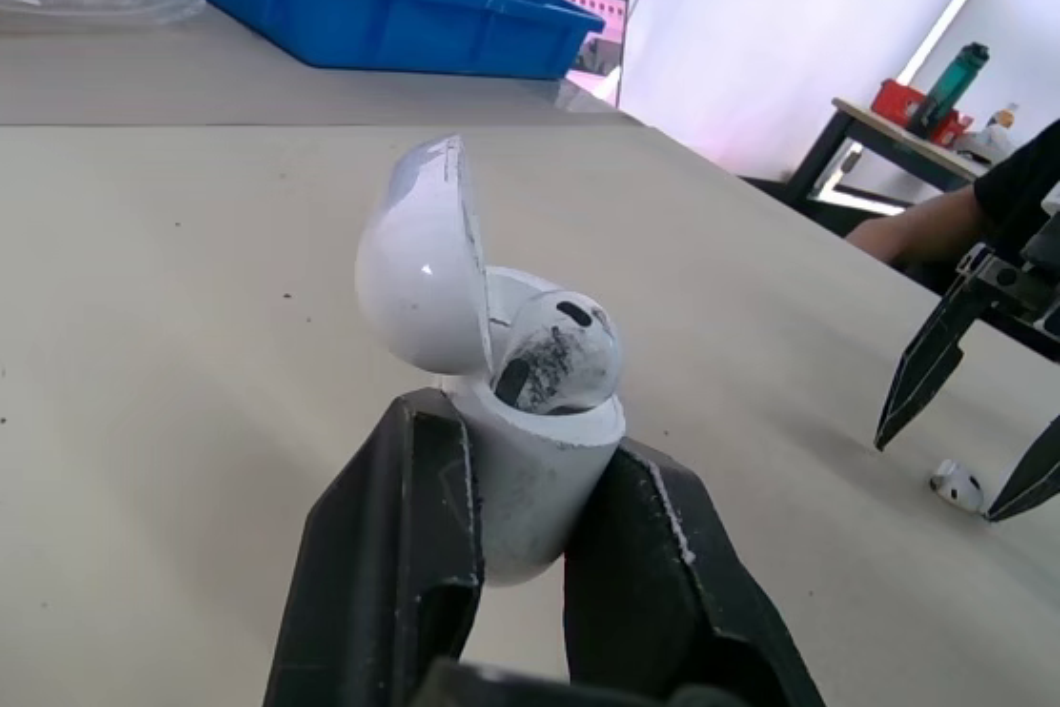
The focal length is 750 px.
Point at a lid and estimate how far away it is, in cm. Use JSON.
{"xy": [422, 284], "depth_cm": 7.0}
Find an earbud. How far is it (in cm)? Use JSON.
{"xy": [561, 357], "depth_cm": 7.5}
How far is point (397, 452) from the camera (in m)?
0.073
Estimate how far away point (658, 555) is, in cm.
7.1
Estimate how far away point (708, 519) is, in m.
0.074
